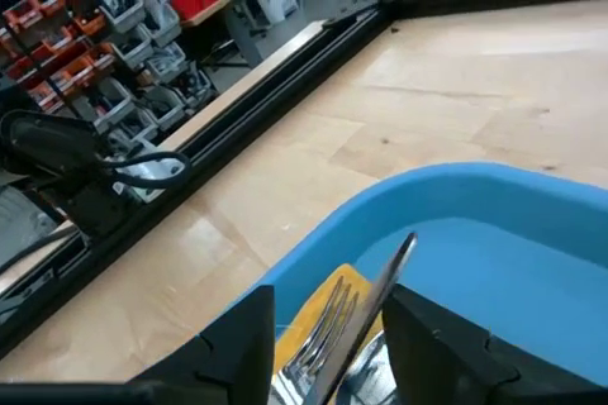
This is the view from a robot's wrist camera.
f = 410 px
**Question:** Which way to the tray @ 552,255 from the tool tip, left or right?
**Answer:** right

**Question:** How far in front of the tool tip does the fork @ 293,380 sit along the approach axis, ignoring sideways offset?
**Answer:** approx. 47 mm

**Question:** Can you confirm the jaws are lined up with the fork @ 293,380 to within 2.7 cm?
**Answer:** no

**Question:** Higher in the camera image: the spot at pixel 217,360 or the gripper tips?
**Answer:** the gripper tips

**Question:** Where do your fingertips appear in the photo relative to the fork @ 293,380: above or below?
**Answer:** above

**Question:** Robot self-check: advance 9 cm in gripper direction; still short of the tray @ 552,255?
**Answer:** no

